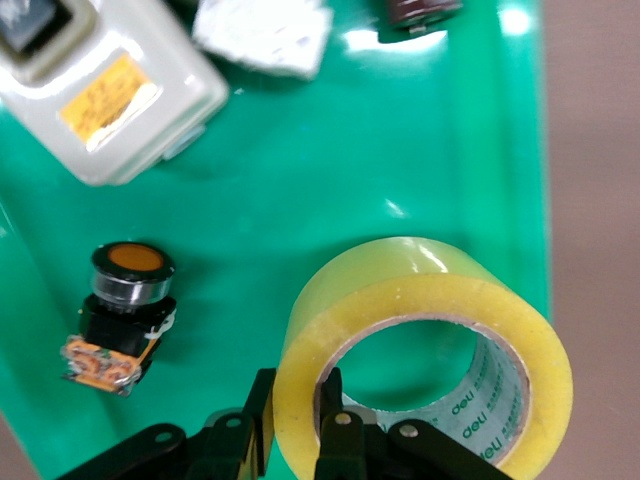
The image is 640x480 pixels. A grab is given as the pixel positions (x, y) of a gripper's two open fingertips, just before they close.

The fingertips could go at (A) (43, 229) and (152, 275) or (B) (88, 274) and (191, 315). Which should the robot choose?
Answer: B

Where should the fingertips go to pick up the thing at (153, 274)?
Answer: [[74, 289], [193, 332]]

